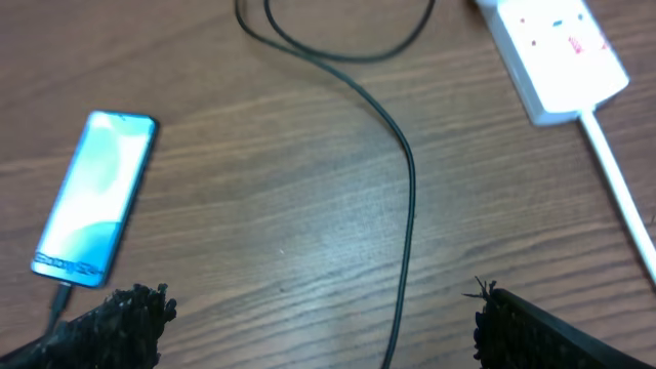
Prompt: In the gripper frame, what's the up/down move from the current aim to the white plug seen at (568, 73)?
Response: Estimate: 4.5 centimetres up.

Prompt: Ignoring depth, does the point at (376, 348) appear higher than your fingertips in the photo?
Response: No.

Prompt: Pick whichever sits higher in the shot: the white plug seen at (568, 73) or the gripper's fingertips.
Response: The white plug seen at (568, 73) is higher in the shot.

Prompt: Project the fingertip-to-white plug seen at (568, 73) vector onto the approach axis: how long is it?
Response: Something like 17.8 centimetres.

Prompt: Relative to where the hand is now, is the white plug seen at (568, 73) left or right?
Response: Right!

